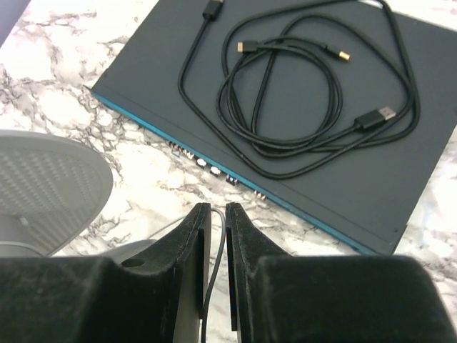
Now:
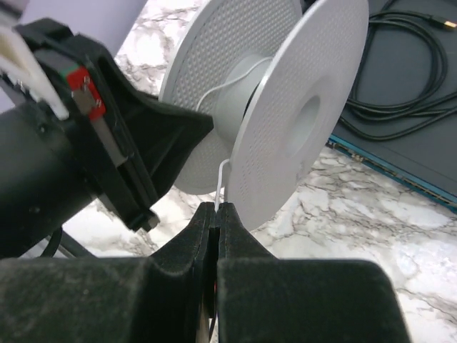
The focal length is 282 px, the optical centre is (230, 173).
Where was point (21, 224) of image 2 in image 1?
out of view
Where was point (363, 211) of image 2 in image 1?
hidden
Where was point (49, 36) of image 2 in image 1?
moved
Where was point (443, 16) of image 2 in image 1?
[337, 46]
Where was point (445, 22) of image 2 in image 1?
[339, 53]
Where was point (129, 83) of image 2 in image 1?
moved
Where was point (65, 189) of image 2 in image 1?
out of view
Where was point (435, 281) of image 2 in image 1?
hidden
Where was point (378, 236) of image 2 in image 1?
hidden
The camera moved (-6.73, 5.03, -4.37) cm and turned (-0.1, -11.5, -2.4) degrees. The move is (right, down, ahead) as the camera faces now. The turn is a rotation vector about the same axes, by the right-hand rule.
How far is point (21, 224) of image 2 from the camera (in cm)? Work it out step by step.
In image 1: out of view, so can't triangulate
Depth by eye ≈ 11.3 cm
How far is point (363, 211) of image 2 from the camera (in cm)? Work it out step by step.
In image 1: hidden, so can't triangulate
Depth by eye ≈ 37.7 cm
